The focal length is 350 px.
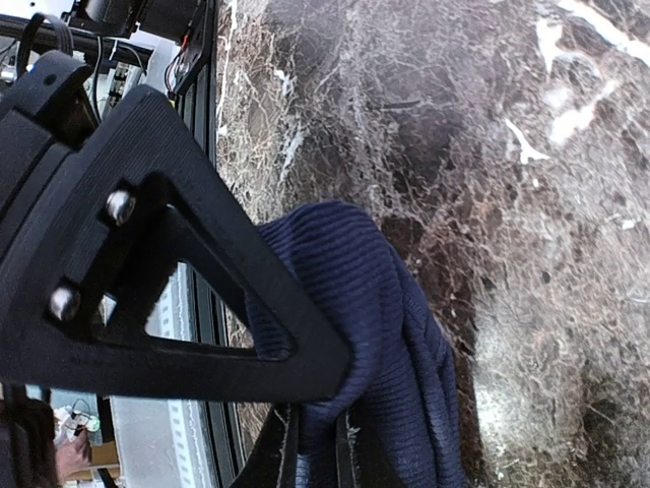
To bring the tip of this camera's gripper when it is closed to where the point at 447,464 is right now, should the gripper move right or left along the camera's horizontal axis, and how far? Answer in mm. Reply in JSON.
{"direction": "right", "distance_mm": 38}

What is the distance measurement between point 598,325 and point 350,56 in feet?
0.46

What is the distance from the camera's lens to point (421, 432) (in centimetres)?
8.3

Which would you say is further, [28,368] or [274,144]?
[274,144]

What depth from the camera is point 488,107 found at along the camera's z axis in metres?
0.09

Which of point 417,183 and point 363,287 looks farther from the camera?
point 417,183

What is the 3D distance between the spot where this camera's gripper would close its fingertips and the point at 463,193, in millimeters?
81

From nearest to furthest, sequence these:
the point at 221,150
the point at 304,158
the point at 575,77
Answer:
the point at 575,77
the point at 304,158
the point at 221,150

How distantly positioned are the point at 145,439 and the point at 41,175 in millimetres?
399

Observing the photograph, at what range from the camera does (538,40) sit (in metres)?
0.08

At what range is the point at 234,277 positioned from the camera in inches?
3.02

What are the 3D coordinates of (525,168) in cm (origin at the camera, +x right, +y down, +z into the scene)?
(5.9, -2.1, 8.4)

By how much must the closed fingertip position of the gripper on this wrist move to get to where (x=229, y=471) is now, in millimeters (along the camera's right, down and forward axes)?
(-57, 95, 95)

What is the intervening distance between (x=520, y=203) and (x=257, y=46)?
0.676 feet

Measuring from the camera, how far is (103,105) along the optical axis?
101.8 cm

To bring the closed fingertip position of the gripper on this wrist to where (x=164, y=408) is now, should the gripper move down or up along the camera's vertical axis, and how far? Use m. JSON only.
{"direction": "down", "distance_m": 0.099}

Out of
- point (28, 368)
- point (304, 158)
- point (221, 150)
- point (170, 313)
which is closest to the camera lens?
point (28, 368)

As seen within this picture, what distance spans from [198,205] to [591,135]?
3.93 inches

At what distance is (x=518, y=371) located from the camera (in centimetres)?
8.0

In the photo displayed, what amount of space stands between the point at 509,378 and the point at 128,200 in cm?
10.4

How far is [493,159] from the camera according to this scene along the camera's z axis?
92mm

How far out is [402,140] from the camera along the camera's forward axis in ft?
0.39

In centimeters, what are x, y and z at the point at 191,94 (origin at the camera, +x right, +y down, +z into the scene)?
(-12.3, -14.8, 30.8)

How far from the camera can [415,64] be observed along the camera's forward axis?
115 millimetres

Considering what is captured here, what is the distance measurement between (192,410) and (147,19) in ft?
1.25

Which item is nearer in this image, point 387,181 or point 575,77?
point 575,77

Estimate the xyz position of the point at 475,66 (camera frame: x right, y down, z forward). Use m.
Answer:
(0.053, -0.059, 0.097)
